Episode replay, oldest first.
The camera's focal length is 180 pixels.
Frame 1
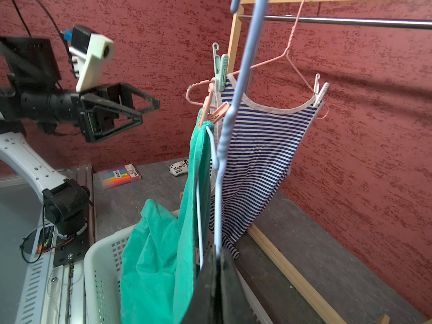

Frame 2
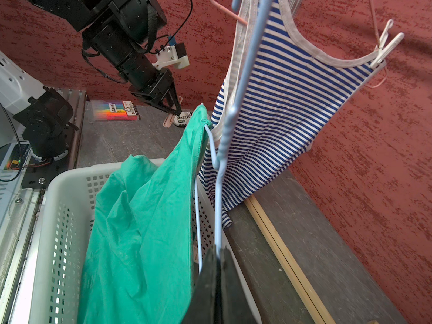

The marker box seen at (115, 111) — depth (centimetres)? 62.8 centimeters
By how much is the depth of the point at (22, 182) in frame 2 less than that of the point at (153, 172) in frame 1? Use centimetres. 40.0 centimeters
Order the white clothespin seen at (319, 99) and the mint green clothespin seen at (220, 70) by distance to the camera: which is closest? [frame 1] The mint green clothespin
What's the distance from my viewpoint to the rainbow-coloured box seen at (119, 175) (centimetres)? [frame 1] 72.1 centimeters
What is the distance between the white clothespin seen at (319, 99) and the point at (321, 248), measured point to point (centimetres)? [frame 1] 45.6 centimeters
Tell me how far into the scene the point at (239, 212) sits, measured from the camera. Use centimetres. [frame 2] 52.3 centimeters
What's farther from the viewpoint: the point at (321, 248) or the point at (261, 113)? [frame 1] The point at (321, 248)
